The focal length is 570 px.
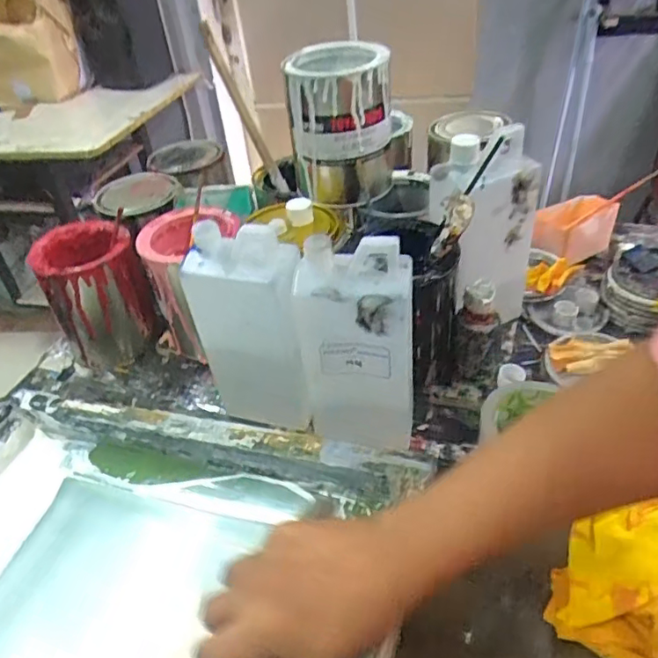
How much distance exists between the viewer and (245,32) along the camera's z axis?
2017mm

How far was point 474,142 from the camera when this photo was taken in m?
0.522

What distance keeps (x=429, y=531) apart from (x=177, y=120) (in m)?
2.017

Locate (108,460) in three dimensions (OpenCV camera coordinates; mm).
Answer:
(-219, 131, 570)

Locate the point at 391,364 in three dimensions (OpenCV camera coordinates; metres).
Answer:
(0.052, 0.030, 0.485)

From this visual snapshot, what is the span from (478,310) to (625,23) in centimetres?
151.9

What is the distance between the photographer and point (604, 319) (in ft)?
2.173

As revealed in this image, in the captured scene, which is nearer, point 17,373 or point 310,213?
point 310,213

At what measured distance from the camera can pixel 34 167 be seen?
1.582m

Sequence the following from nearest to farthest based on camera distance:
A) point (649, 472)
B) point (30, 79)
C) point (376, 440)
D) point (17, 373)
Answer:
point (649, 472), point (376, 440), point (30, 79), point (17, 373)

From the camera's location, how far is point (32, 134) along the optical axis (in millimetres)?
1526

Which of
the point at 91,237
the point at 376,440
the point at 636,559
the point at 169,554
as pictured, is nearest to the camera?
the point at 636,559

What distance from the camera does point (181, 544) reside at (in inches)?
19.36

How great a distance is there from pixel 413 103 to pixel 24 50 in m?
1.328

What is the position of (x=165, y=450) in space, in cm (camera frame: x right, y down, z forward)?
(-15.9, 11.8, 55.9)

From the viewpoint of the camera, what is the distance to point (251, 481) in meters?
0.524

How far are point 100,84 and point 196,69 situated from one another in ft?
1.028

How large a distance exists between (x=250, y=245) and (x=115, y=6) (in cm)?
160.1

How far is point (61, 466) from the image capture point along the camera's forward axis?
0.575 m

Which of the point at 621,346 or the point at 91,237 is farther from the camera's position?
the point at 91,237

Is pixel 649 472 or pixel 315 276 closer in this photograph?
pixel 649 472

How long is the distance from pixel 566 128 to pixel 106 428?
208.3 centimetres

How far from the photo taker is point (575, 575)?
428 mm
